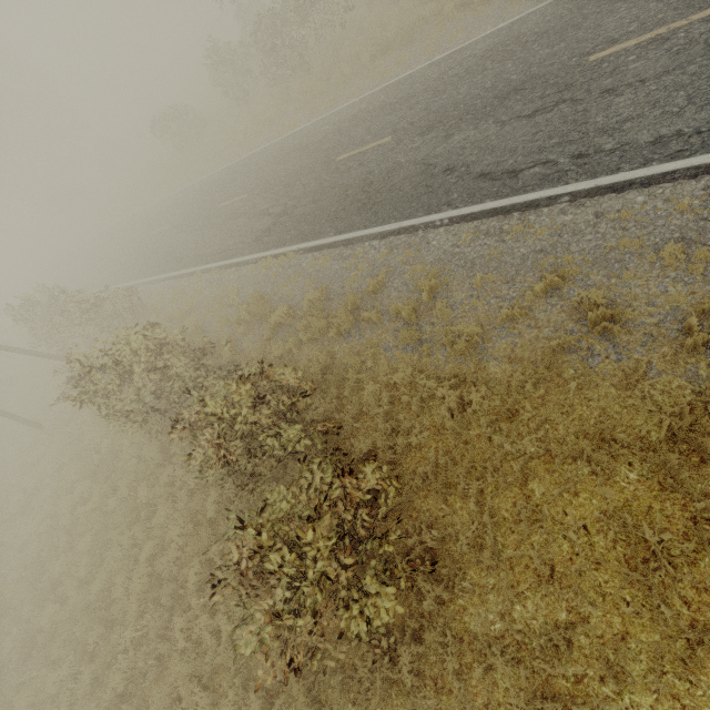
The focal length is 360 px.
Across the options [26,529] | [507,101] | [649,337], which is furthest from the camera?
[26,529]

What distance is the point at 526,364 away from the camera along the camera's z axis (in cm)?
611

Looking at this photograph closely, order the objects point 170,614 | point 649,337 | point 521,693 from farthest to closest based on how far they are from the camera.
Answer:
point 170,614
point 649,337
point 521,693

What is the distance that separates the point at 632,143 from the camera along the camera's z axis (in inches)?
256

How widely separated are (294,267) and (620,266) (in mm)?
8518

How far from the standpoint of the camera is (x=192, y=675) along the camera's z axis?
7066 mm

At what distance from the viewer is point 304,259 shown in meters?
11.3

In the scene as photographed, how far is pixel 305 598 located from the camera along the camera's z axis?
15.0 feet

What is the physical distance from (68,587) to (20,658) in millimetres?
1926

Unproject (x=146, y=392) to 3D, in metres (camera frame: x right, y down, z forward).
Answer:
(-4.94, 0.88, 8.43)

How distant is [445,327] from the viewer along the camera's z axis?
702 centimetres

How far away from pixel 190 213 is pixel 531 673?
2152cm

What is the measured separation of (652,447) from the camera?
4816 millimetres

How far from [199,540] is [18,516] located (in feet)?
41.2

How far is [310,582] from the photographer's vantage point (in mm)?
3883

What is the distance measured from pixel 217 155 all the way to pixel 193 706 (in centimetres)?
2437

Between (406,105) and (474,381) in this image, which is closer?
(474,381)

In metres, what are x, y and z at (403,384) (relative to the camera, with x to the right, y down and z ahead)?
(1.01, 0.62, 7.45)

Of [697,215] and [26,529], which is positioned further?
[26,529]

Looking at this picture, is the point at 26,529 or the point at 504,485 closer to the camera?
the point at 504,485
